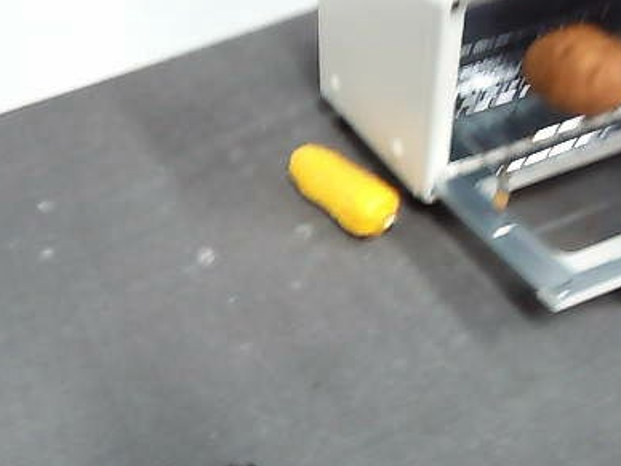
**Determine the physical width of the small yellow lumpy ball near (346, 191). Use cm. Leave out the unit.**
4.7

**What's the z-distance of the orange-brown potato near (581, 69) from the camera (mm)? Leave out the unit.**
534

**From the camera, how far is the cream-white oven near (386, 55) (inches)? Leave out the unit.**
22.7

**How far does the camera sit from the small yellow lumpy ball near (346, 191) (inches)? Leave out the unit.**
24.1

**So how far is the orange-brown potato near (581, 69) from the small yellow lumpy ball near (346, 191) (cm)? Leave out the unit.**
19.2

